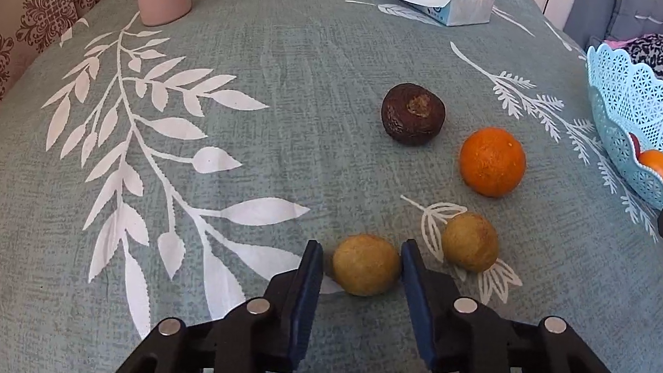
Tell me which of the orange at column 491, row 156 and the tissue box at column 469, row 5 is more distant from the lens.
tissue box
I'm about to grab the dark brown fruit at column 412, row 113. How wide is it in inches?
1.5
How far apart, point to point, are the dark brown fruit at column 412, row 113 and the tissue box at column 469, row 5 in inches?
8.8
